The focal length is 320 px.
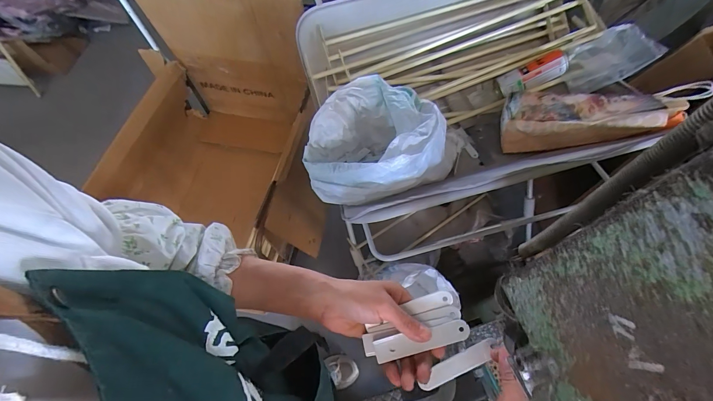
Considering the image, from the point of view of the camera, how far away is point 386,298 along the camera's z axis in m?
0.321

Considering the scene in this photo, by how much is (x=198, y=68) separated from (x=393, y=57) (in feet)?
3.186

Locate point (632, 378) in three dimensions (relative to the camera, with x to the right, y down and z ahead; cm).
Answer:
(8.7, 5.6, 10.0)

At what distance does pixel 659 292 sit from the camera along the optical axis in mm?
83

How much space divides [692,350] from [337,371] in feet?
4.042

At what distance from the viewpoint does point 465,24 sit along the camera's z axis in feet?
2.789

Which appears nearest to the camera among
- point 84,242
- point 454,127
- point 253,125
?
point 84,242

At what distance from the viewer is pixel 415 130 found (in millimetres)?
567

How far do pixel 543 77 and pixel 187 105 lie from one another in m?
1.450

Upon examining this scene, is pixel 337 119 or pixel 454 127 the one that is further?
pixel 454 127

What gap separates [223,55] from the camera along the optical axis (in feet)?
4.162

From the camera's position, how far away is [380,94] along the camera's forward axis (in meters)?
0.662

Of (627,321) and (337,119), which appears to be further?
(337,119)

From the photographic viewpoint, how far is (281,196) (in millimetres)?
1069

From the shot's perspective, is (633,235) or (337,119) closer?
(633,235)

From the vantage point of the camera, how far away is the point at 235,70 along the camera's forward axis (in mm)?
1338

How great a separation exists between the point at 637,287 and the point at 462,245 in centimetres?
140.6

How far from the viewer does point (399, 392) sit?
3.525 feet

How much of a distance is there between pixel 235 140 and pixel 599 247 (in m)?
1.596

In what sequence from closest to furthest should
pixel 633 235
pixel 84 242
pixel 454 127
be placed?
pixel 633 235
pixel 84 242
pixel 454 127

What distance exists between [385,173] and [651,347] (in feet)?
1.619

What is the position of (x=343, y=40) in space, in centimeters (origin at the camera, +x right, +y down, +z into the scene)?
(-3.6, -44.0, 87.3)

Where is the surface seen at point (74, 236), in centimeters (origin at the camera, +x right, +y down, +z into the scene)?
(-18.2, 2.3, 20.5)
